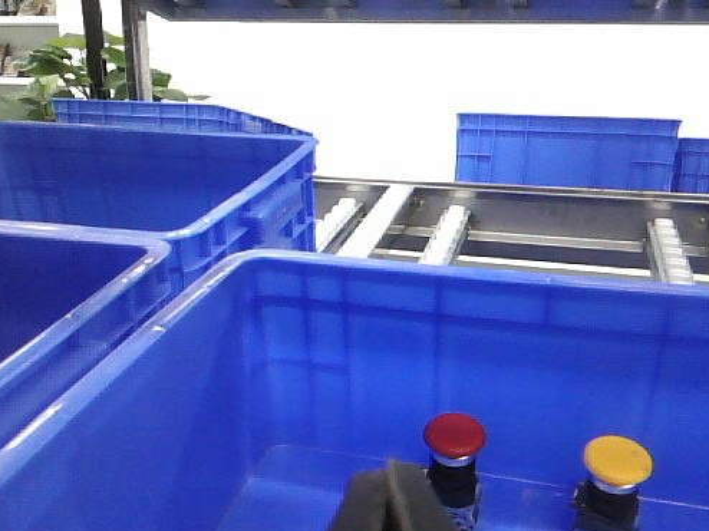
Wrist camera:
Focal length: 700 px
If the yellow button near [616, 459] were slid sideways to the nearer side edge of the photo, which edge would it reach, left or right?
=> right
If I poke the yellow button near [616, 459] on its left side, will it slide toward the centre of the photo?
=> no
